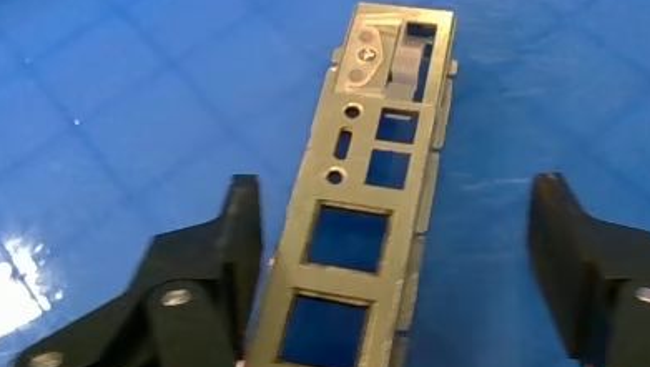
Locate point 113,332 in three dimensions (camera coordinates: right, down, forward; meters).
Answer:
(-0.033, 0.023, 0.114)

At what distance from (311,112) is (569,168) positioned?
0.233 feet

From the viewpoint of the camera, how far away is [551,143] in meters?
0.188

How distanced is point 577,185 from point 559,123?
1.9 cm

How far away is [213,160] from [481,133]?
0.072 metres

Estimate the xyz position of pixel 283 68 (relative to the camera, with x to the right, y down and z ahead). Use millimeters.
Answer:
(-12, -33, 212)

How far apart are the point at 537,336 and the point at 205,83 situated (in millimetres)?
116

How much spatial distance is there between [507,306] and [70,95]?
0.137 meters

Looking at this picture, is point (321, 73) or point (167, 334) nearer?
point (167, 334)

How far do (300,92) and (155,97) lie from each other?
0.138 ft

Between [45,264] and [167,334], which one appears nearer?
[167,334]

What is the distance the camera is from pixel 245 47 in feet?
0.715

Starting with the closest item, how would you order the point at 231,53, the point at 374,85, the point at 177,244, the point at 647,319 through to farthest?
1. the point at 647,319
2. the point at 177,244
3. the point at 374,85
4. the point at 231,53

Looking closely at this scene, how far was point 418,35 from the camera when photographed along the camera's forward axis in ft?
0.605

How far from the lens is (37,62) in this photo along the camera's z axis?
0.223m

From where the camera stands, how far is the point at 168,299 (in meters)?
0.121

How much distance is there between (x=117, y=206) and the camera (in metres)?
0.192

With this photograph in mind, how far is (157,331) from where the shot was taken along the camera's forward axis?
0.112 meters

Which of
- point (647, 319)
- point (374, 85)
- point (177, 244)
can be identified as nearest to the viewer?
point (647, 319)

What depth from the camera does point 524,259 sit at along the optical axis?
6.79 inches

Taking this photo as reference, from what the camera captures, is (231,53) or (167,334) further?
(231,53)

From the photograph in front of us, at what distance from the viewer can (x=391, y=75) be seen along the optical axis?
176mm

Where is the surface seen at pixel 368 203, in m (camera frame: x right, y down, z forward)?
(0.009, 0.004, 0.156)
